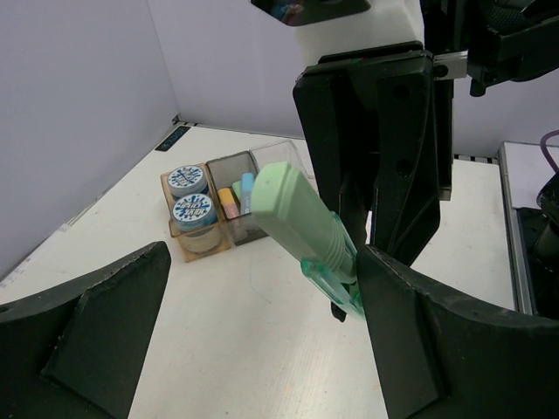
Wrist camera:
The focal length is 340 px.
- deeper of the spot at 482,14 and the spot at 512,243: the spot at 512,243
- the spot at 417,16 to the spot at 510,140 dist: 25.5 inches
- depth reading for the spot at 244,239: 21.3 inches
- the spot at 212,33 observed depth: 28.4 inches
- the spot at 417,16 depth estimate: 5.9 inches
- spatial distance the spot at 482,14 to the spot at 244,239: 16.2 inches
